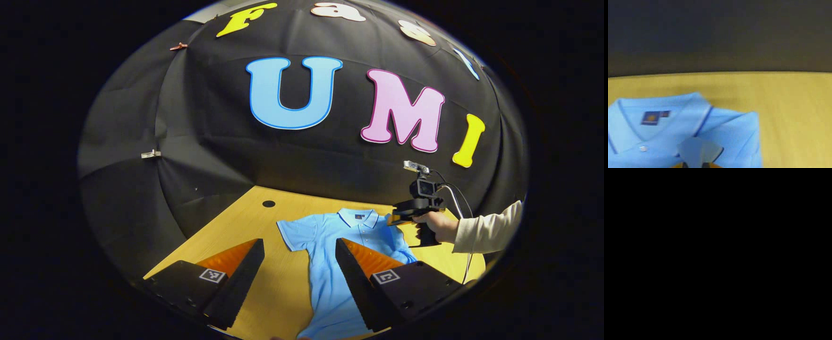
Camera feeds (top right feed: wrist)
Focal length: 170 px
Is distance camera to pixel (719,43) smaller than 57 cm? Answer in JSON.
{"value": true}

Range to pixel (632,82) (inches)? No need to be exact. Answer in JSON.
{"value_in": 12}

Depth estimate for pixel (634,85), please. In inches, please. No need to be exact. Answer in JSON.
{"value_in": 12}

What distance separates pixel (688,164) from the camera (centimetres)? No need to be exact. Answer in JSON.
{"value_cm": 13}

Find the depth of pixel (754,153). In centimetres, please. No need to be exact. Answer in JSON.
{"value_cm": 20}

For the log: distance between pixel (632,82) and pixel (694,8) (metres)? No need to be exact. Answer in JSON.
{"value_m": 0.23}

